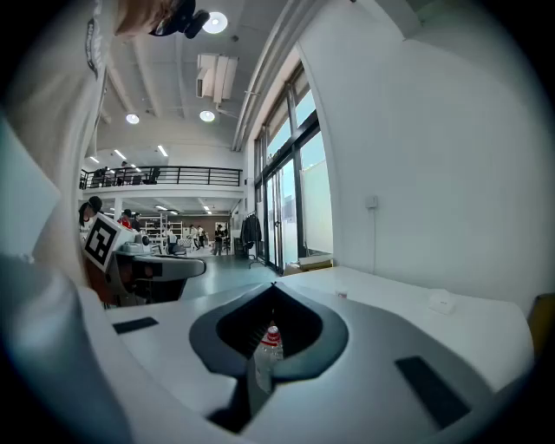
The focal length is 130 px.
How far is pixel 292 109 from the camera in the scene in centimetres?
224.1

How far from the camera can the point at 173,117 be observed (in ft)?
12.161

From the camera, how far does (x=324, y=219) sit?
5.672 ft

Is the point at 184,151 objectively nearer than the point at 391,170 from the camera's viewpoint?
No

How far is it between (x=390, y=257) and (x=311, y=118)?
1.986 metres

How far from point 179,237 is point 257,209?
3.689 m

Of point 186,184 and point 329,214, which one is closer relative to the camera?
point 329,214

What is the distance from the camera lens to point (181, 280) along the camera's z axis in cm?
15.6

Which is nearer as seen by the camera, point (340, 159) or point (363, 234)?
point (363, 234)

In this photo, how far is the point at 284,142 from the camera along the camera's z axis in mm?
2883

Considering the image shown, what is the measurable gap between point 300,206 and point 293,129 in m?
1.475

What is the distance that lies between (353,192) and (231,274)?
10.372 feet

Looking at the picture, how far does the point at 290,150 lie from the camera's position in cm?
235.5

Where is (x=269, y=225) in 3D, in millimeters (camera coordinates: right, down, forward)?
(-228, 162, 3659)

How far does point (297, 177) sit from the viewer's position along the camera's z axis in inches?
87.04

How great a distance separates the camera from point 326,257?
45.30 inches

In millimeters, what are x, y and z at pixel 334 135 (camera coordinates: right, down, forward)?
(536, -796, 1055)
